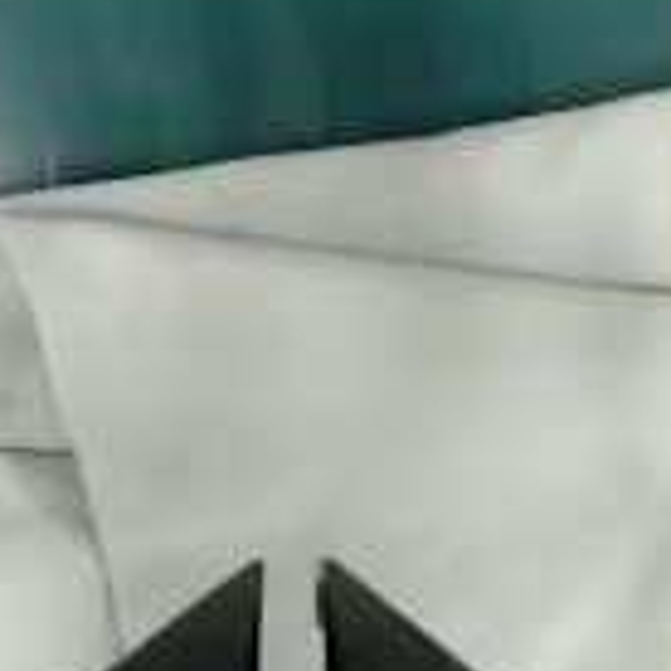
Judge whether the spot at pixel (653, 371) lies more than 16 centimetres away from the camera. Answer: Yes.
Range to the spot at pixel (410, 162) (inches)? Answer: 9.9
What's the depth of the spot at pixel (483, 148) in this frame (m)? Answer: 0.254
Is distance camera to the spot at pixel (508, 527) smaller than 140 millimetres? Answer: No.
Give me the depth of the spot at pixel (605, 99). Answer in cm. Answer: 26.0
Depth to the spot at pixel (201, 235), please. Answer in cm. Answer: 24.5
